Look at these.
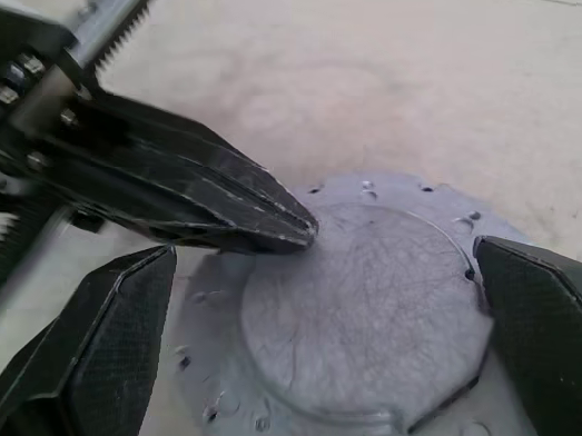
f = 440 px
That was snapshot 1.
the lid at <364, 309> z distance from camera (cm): 10.2
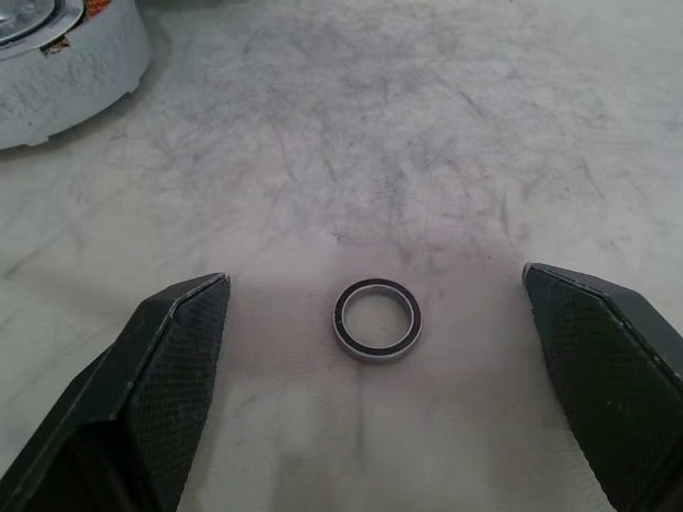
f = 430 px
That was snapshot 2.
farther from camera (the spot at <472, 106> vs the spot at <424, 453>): spot at <472, 106>
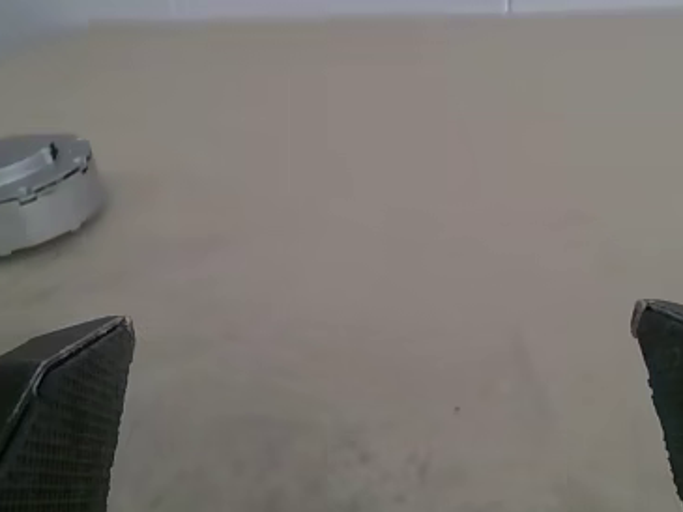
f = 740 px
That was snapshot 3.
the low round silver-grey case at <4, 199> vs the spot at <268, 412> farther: low round silver-grey case at <4, 199>
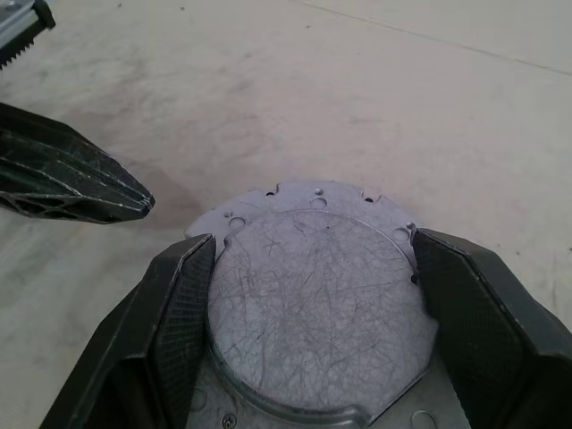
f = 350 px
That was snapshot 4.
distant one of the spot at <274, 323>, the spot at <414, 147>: spot at <414, 147>
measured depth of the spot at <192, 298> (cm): 8.0
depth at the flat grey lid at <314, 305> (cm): 8.9
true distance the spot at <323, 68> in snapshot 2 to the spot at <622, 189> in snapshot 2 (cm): 11.3
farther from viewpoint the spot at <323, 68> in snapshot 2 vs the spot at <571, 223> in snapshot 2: spot at <323, 68> in snapshot 2
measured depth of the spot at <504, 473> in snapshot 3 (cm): 19.4
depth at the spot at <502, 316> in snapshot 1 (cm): 8.7
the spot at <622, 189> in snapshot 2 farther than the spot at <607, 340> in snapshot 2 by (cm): 5.8
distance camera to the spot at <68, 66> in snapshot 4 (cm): 23.3
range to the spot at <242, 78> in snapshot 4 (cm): 21.2
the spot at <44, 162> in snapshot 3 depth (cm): 33.4
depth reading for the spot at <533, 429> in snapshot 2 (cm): 8.9
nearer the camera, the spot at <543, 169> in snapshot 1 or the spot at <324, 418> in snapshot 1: spot at <324, 418> in snapshot 1
